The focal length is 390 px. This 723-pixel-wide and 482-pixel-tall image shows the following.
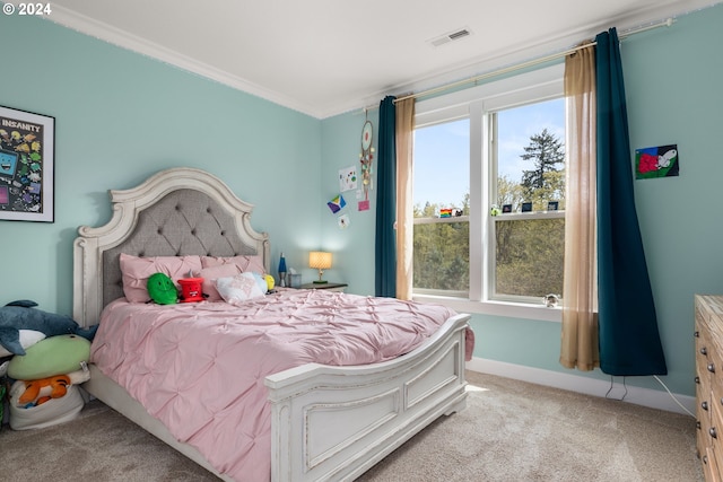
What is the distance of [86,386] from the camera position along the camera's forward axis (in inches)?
101

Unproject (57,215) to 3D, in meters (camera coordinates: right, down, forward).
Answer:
(-2.03, -0.17, 2.59)

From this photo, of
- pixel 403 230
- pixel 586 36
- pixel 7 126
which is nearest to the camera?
pixel 7 126

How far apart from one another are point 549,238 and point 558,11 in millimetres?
1620

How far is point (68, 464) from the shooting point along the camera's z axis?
1.88m

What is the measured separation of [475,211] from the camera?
133 inches

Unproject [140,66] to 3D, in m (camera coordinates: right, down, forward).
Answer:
(-1.71, -1.36, 3.01)

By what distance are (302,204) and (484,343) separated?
235 centimetres

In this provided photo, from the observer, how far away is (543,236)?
10.3ft

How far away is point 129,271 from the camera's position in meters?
2.66

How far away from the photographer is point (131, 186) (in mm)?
2969

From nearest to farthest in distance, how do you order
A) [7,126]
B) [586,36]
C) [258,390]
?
[258,390] → [7,126] → [586,36]

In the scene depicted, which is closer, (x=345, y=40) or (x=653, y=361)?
(x=653, y=361)

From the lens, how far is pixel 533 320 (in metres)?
3.08

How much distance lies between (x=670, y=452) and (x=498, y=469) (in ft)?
3.19

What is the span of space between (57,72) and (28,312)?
1.57 meters

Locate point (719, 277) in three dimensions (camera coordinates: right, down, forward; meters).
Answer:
(2.21, 0.22, 2.41)

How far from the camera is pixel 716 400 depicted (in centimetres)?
140

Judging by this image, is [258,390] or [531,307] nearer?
[258,390]

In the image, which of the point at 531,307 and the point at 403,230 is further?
the point at 403,230

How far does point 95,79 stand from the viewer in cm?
277

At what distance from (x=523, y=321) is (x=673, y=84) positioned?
75.9 inches

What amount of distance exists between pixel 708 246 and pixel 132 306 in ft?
12.0
